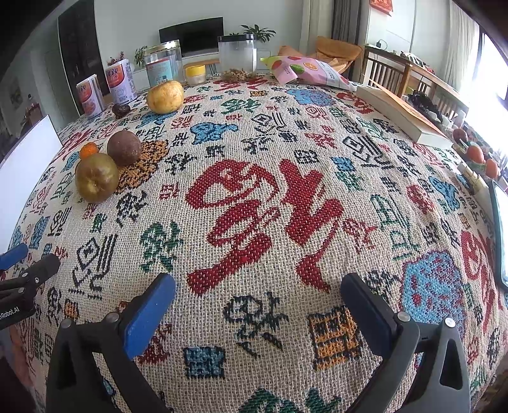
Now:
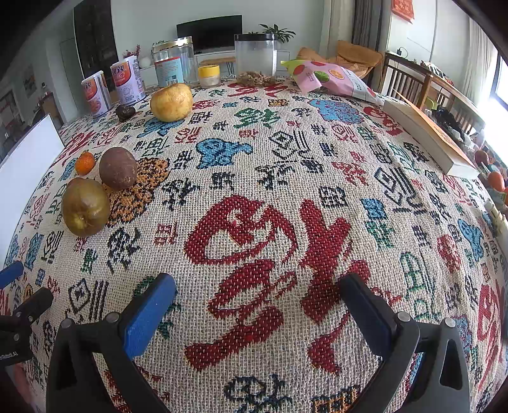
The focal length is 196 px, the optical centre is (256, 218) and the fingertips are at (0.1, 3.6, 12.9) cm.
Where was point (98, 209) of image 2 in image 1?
[110, 175]
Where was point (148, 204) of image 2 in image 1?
[153, 173]
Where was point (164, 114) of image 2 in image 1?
[160, 107]
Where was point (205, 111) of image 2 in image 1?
[195, 104]
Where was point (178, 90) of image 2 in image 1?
[171, 86]
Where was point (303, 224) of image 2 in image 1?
[282, 175]
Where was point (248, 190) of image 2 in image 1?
[236, 155]
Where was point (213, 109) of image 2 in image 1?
[202, 101]
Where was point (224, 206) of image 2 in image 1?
[217, 167]
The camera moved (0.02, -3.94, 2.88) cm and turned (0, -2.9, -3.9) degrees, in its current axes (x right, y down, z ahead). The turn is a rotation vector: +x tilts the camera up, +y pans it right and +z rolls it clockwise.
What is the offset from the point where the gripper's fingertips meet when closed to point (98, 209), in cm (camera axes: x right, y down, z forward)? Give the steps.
Same point in image 1: (110, 175)
Lens distortion: too large to triangulate
Estimated depth ~ 11.5 cm
Right of the camera ~ -12.3 cm
Down from the camera ~ -0.7 cm
From the fingertips = (right, down, depth) - fingertips = (-12.3, -0.7, 11.5) - (0.1, 3.6, 12.9) = (-12.4, -4.3, -1.4) cm
Between the fingers? no
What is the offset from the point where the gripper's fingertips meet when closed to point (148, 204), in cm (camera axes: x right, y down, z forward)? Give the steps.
Same point in image 1: (153, 173)
Lens distortion: too large to triangulate
Estimated depth ~ 14.7 cm
Right of the camera ~ -9.2 cm
Down from the camera ~ -1.2 cm
From the fingertips = (right, down, depth) - fingertips = (-9.2, -1.2, 14.7) - (0.1, 3.6, 12.9) = (-9.3, -4.8, 1.8) cm
Between the fingers? no
